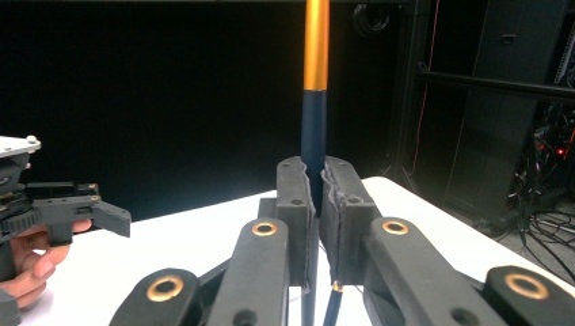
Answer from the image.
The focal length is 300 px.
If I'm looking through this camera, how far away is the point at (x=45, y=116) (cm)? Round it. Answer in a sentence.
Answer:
In camera coordinates, the point at (x=45, y=116) has a depth of 74 cm.
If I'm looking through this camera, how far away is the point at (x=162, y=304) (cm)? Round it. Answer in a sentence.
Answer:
In camera coordinates, the point at (x=162, y=304) has a depth of 5 cm.
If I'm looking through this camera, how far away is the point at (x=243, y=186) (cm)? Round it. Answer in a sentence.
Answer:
In camera coordinates, the point at (x=243, y=186) has a depth of 106 cm.
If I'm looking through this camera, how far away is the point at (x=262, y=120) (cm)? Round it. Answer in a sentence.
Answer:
In camera coordinates, the point at (x=262, y=120) has a depth of 101 cm.
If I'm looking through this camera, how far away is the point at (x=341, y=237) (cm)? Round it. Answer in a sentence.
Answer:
In camera coordinates, the point at (x=341, y=237) has a depth of 8 cm.
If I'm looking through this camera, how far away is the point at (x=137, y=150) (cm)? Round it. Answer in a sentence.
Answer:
In camera coordinates, the point at (x=137, y=150) has a depth of 86 cm.
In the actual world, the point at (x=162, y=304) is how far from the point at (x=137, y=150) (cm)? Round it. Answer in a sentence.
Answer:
In the real scene, the point at (x=162, y=304) and the point at (x=137, y=150) are separated by 91 cm, point to point.
